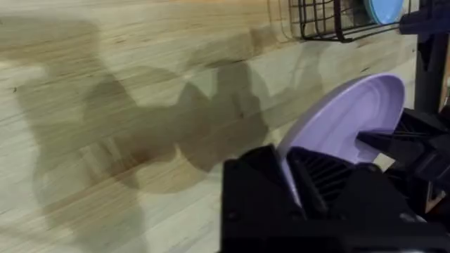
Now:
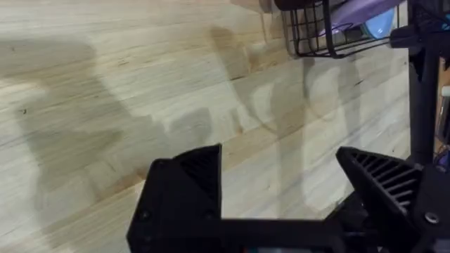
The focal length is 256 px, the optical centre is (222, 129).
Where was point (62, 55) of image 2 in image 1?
[54, 31]
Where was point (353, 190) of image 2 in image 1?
hidden
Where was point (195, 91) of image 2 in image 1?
[195, 73]
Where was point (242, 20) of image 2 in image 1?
out of view
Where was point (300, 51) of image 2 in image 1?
[306, 34]
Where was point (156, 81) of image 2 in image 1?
[154, 62]
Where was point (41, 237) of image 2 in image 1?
[36, 219]
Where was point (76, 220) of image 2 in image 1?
[72, 202]
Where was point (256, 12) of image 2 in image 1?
out of view
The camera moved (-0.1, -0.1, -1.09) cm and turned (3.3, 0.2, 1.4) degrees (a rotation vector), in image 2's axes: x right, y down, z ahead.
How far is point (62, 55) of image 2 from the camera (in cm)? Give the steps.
Match in image 1: (54, 31)
Lens distortion: small
Corrected for the turn = (54, 31) rotated by (-3.3, -0.2, -1.4) degrees = (54, 51)
Parallax in x = 54 - 62 = -8 px, too small to triangulate
Depth ≈ 26.8 cm
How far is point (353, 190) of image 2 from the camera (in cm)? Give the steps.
Match in image 1: hidden, so can't triangulate
Depth ≈ 68.5 cm
